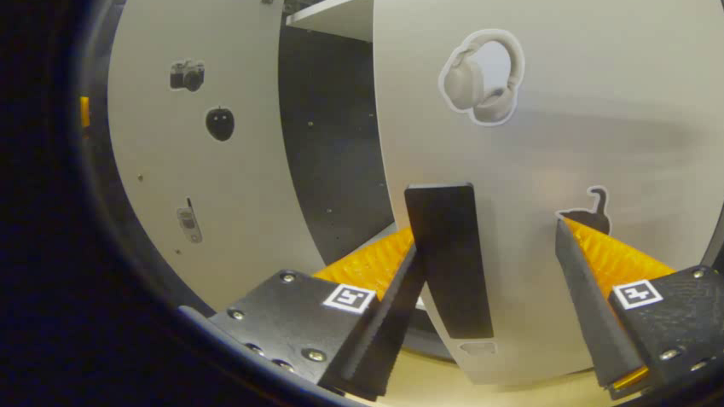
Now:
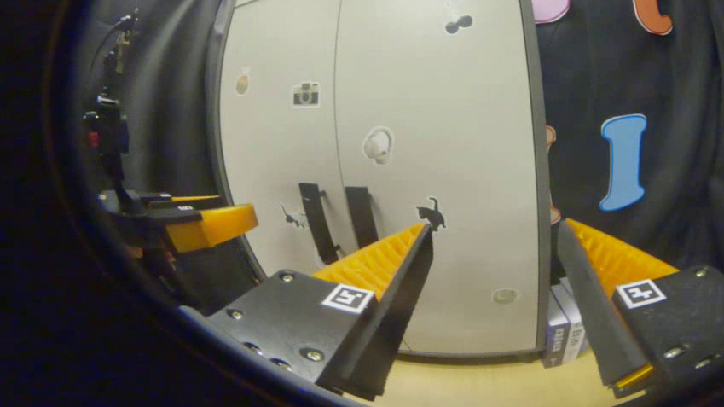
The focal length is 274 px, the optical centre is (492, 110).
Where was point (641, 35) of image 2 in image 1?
out of view
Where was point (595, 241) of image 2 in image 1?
on the gripper
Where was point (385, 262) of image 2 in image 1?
on the gripper
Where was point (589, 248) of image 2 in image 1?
on the gripper
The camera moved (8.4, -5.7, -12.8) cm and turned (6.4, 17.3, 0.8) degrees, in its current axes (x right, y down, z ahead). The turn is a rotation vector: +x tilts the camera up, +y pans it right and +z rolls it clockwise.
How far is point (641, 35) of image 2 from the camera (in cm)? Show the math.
In image 1: out of view, so can't triangulate
Depth ~ 66.6 cm
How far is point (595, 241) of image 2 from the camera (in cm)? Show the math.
In image 1: it moves with the camera, so can't triangulate
Depth ~ 11.5 cm
